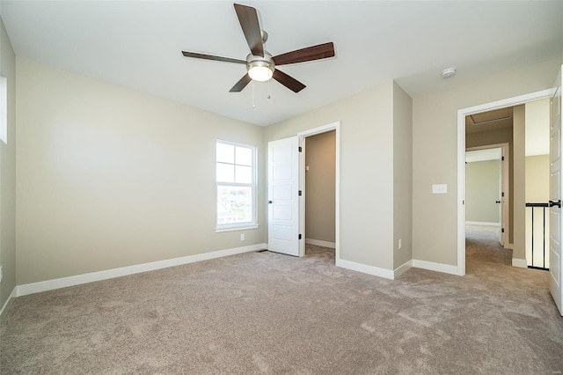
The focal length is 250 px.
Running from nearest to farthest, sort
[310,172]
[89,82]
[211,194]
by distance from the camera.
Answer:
[89,82] → [211,194] → [310,172]

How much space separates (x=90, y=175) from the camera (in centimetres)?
300

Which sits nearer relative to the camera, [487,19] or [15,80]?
[487,19]

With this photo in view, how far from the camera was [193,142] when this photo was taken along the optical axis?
13.1ft

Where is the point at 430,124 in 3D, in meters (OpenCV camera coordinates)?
(2.14, -0.90, 3.55)

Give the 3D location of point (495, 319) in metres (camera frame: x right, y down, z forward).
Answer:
(1.75, 1.08, 2.02)

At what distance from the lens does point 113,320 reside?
2041 millimetres

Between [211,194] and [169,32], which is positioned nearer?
[169,32]

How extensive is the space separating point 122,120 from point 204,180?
1.42 m

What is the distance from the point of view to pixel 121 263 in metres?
3.21

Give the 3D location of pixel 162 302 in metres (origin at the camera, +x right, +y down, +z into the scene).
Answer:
(-1.16, 1.12, 2.40)

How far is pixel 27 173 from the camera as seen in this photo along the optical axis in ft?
8.61

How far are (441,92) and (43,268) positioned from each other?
535cm

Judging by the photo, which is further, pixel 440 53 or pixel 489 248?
pixel 489 248

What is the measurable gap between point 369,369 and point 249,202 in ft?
12.1

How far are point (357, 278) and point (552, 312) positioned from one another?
167 centimetres

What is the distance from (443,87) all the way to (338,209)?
2.17m

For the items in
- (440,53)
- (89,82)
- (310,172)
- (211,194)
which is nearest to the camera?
(440,53)

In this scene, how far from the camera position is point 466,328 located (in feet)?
6.20

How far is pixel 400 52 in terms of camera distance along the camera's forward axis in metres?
2.51

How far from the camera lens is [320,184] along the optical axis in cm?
540

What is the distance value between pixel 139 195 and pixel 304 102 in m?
2.75

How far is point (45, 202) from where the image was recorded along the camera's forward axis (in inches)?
107
